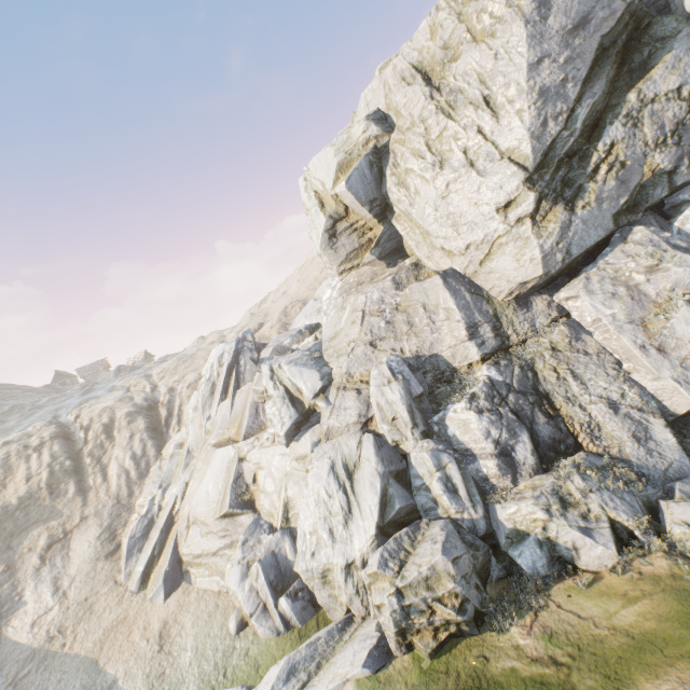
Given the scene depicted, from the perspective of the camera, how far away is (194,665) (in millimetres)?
14008

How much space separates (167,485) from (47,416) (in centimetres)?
3377

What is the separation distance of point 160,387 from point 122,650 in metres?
29.7

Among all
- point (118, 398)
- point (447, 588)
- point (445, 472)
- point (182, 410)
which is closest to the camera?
point (447, 588)

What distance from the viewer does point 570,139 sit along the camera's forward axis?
13750 mm

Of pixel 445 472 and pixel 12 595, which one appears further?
pixel 12 595

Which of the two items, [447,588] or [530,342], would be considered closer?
[447,588]

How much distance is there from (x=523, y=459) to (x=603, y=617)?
16.3ft

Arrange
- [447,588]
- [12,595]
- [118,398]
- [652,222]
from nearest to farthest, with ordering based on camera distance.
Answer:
[447,588], [652,222], [12,595], [118,398]

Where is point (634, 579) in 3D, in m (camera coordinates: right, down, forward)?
(7.53, 6.10, 8.97)

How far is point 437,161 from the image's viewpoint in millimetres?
16719

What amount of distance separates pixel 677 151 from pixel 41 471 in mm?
46187

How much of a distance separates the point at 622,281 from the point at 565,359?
12.2 feet

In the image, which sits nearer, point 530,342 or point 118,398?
point 530,342

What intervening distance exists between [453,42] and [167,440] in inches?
1354

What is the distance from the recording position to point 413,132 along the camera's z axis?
1784 cm

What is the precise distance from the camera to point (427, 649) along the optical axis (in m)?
9.84

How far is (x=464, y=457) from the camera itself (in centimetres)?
1384

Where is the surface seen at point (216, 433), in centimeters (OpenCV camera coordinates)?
(-867, 599, 2322)

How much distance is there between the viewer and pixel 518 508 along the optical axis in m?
11.3

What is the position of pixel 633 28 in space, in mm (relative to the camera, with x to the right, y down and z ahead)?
(11670, -12805, 13961)

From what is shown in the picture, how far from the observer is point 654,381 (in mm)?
12516

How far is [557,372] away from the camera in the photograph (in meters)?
14.2
